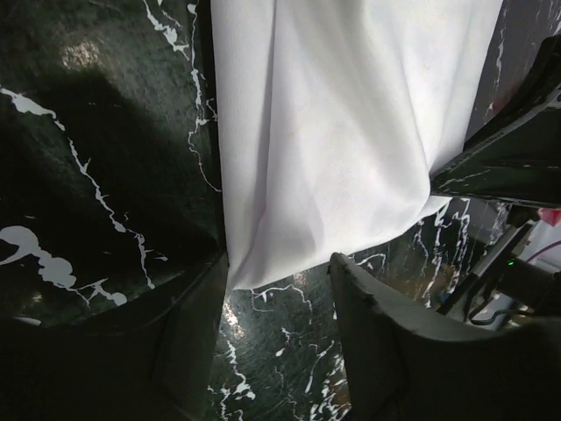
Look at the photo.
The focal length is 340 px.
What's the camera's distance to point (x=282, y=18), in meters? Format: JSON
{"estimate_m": 0.119}
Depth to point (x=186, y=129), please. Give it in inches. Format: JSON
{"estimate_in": 4.6}
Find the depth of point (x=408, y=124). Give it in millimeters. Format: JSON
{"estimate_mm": 166}
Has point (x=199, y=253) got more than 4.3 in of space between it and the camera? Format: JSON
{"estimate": true}
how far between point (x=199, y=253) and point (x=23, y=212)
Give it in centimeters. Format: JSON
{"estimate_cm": 6.4}
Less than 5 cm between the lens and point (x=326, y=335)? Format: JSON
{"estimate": false}
